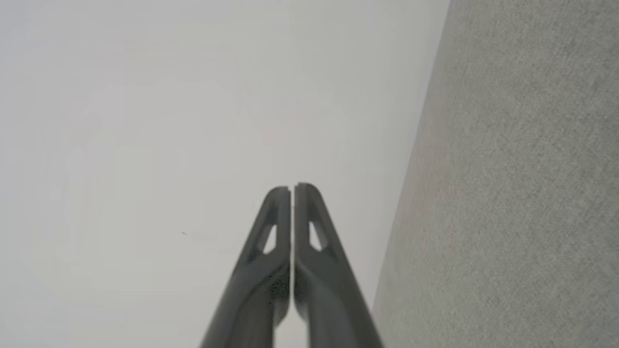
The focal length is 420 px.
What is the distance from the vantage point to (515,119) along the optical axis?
0.791 ft

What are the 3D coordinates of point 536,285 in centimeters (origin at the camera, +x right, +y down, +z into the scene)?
(11.6, 5.7, 22.5)

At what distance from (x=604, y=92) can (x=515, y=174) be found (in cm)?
7.4

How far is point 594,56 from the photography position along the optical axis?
0.590ft

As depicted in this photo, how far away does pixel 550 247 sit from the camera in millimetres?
213

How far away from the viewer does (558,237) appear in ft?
0.679

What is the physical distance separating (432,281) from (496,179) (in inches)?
5.54

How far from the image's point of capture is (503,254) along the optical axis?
0.838 ft

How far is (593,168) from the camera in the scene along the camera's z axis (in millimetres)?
184

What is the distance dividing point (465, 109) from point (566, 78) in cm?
11.4

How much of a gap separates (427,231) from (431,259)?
0.082 feet

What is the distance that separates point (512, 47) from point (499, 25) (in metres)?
0.025

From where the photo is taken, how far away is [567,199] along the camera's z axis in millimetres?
200

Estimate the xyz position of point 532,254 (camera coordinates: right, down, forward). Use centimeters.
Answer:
(11.7, 4.2, 22.8)

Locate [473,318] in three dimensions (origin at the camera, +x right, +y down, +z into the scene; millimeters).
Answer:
(109, 95, 294)

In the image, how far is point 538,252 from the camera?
0.222 metres

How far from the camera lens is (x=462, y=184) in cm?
31.1
